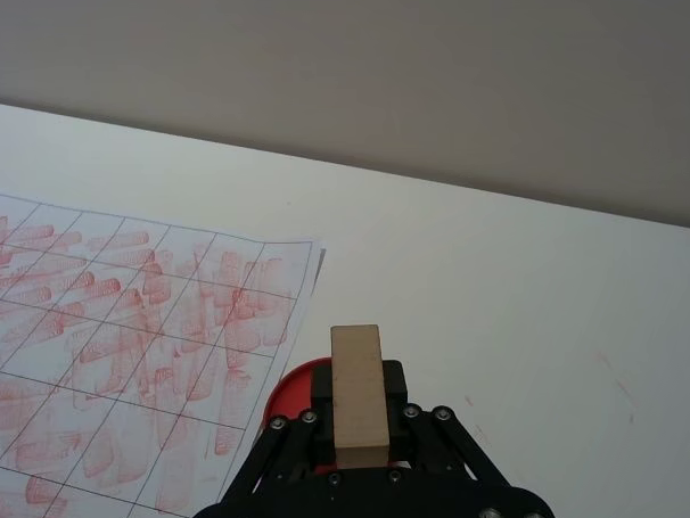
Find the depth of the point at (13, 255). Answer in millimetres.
276 millimetres.
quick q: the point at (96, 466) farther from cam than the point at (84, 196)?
No.
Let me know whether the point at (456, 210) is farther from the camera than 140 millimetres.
Yes.
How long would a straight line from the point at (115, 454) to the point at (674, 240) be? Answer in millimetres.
328 millimetres.
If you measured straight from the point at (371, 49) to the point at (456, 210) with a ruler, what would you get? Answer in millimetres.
114 millimetres.
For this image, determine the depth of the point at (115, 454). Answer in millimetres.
203 millimetres.
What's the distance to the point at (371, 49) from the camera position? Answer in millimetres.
277 millimetres.
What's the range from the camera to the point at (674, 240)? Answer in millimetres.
270 millimetres.
